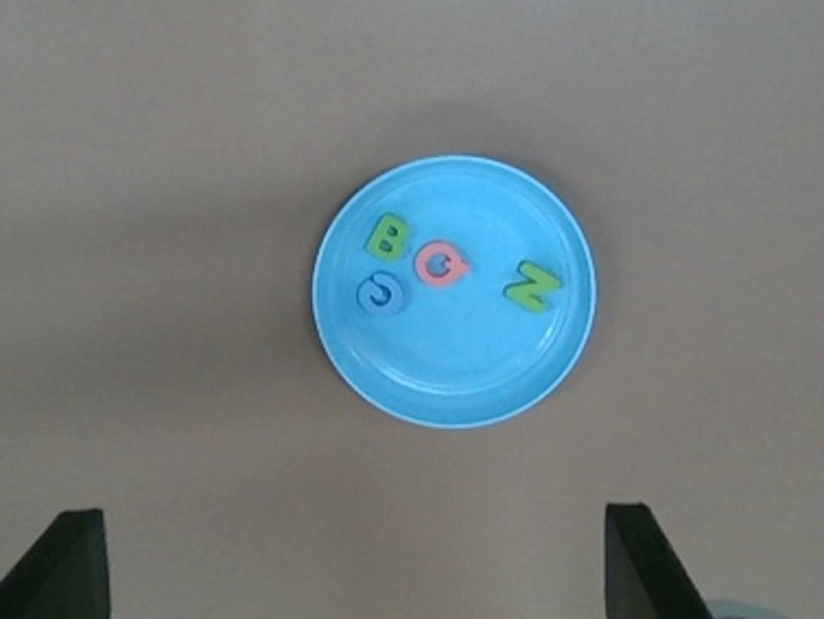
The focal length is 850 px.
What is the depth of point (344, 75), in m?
0.586
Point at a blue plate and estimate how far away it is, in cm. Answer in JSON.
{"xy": [462, 383], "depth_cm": 62.1}
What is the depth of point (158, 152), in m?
0.598
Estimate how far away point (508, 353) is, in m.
0.617
